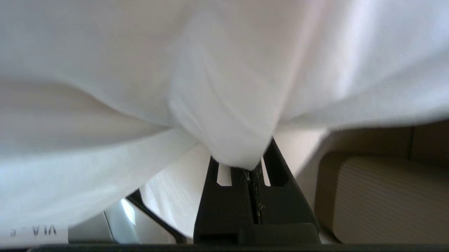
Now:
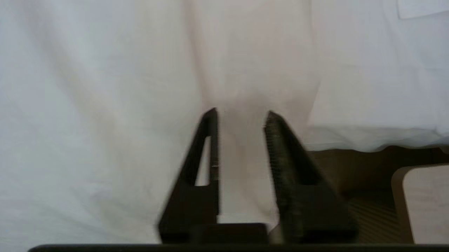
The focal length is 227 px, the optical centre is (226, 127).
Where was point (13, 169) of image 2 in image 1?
out of view
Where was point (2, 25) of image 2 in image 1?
out of view
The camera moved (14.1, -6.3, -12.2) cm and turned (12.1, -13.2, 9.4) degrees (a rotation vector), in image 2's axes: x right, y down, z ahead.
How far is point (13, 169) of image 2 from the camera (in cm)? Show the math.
Same point in image 1: out of view, so can't triangulate
Depth: about 17.4 cm
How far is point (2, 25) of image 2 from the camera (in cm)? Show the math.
Same point in image 1: out of view, so can't triangulate
Depth: about 14.6 cm
